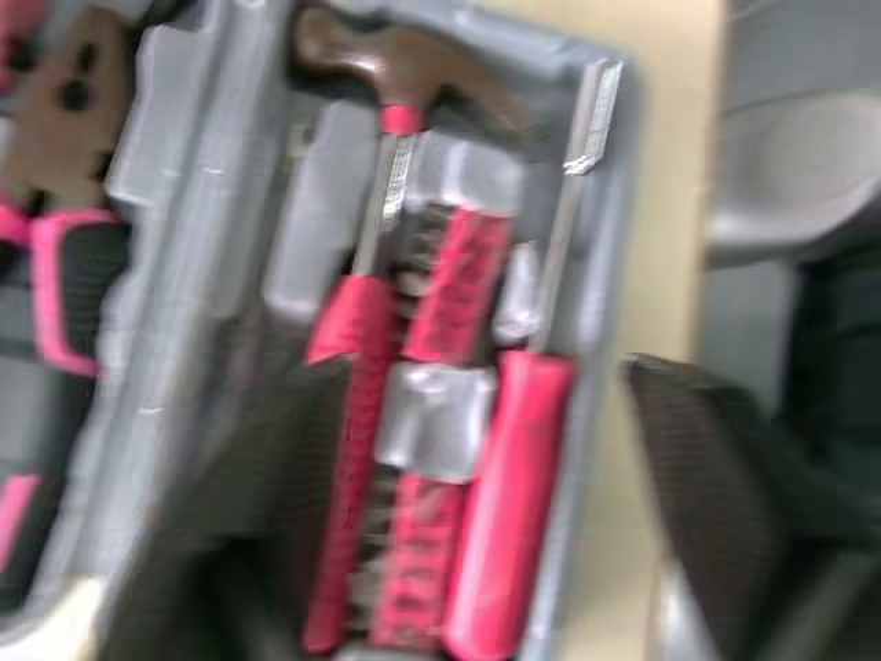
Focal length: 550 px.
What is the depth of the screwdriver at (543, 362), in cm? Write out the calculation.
Real span ~ 2.2 cm
Opposite edges: (503, 354), (575, 369)
Span in pixels = sqrt((575 - 503)**2 + (369 - 354)**2) = 74 px
Depth = focal length * real span / span in pixels = 550 * 2.2 / 74 = 16.4 cm
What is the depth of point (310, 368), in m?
0.098
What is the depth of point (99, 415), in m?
0.140
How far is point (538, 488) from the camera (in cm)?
15.3
